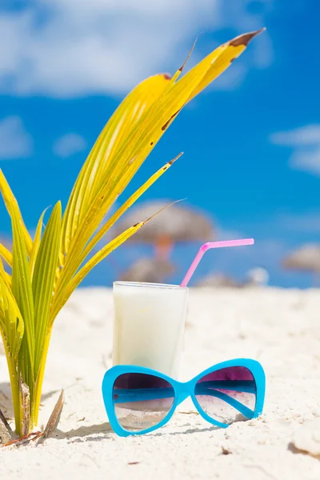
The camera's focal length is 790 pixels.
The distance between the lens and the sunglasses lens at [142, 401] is 73.1 centimetres.
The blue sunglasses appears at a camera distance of 72.7 centimetres.
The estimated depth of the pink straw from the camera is 73.8 centimetres.
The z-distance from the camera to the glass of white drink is 72.2 centimetres.
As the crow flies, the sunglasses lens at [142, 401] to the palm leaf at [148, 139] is 24.1 centimetres.
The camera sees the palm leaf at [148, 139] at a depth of 69.0 centimetres.
